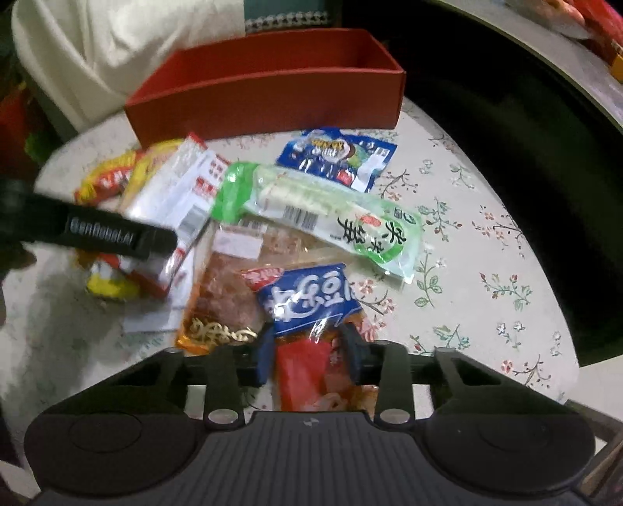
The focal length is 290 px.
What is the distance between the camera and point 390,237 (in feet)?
0.64

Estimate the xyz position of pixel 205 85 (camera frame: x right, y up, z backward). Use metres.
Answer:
(-0.100, 0.167, -0.223)

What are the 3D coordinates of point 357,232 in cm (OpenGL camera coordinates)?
(3.1, 2.1, -19.7)

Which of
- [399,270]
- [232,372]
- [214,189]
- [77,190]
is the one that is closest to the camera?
[232,372]

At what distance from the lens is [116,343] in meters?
0.18

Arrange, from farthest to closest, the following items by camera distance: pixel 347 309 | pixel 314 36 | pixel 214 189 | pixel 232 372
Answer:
pixel 314 36 > pixel 214 189 > pixel 347 309 > pixel 232 372

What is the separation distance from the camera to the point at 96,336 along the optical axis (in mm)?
185

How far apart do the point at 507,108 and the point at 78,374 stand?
1.471 feet

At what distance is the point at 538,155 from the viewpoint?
0.619 feet

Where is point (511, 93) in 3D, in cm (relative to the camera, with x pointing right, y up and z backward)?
(18.3, 15.5, -18.5)

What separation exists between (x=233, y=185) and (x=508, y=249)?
24.2 centimetres

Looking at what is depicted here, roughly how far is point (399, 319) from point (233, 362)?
136 mm

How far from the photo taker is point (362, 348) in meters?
0.10

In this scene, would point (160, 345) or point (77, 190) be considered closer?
point (160, 345)

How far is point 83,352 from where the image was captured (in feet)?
0.59

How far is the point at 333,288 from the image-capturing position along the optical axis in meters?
0.17

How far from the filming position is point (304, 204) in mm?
206

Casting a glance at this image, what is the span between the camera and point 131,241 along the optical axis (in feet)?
0.39

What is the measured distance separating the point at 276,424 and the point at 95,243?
10.9 cm

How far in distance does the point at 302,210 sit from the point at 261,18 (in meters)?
0.37

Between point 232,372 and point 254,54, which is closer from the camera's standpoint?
point 232,372

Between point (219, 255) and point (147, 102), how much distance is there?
7.37 inches

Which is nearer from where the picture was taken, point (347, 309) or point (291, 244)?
point (347, 309)
